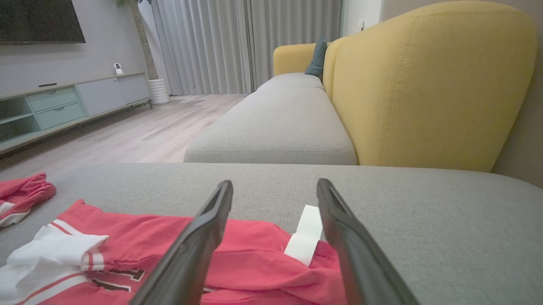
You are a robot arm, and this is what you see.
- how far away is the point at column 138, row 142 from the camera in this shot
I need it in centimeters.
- It's roughly 178.8 cm from the lens.
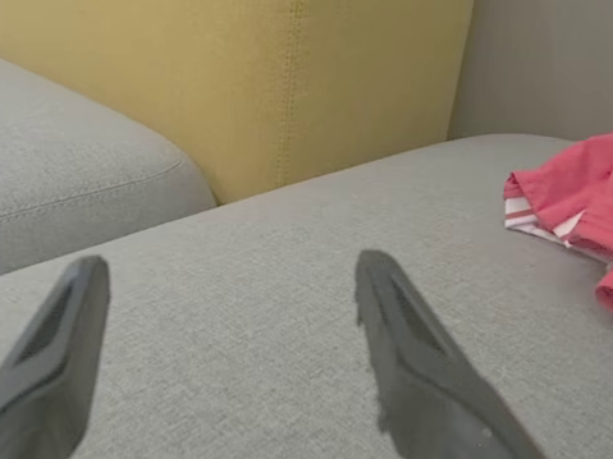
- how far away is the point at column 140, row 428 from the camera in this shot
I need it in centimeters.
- It's roughly 22.4 cm from the lens.
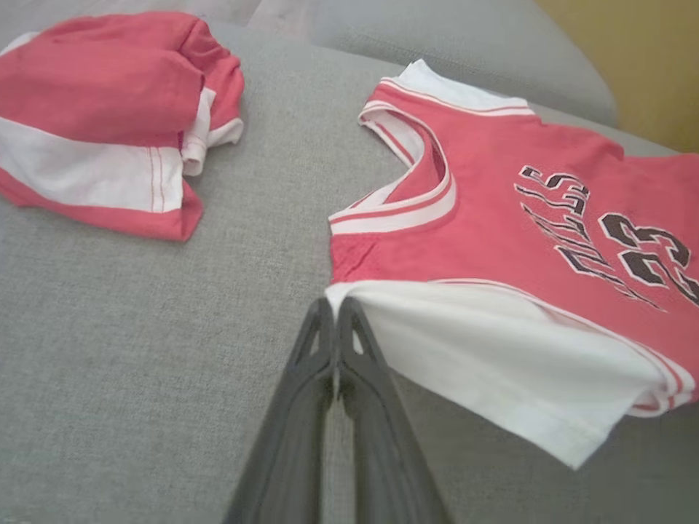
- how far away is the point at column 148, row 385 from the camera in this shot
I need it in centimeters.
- It's roughly 16.0 cm from the lens.
